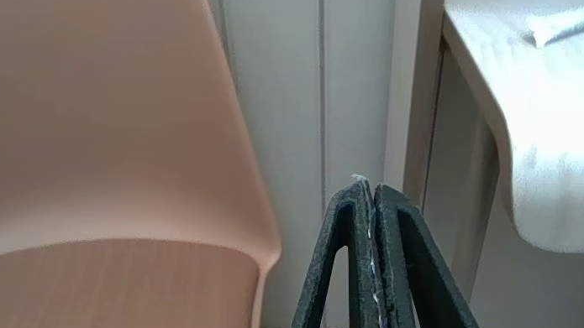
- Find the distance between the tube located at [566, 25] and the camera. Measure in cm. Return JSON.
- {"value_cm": 37.7}
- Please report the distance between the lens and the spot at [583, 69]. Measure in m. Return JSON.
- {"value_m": 0.336}
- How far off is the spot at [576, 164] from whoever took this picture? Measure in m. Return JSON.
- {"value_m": 0.283}
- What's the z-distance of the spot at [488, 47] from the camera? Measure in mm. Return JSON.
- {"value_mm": 369}
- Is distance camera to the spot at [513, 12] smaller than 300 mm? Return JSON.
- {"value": false}
